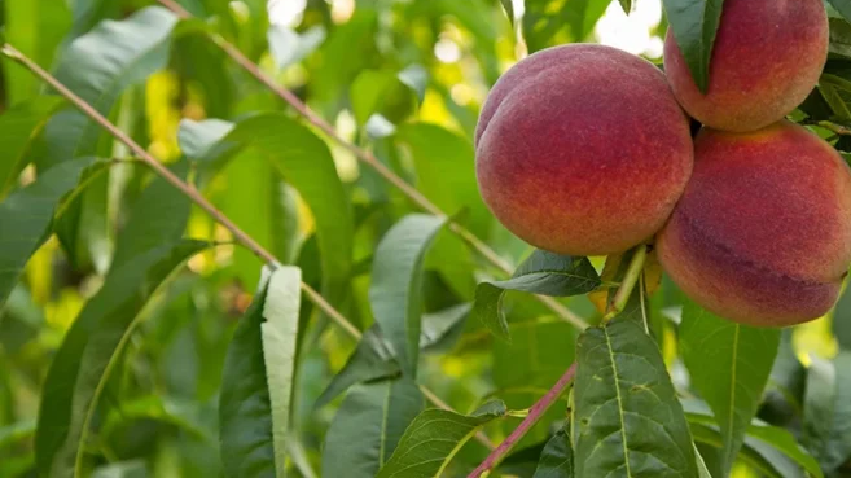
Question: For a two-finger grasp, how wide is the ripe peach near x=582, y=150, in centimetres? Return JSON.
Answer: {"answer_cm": 6.7}

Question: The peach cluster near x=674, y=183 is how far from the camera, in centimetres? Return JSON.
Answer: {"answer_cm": 56.1}

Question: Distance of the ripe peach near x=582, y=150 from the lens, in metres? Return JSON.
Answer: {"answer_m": 0.546}

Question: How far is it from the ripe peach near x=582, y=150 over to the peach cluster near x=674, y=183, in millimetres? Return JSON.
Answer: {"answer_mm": 34}

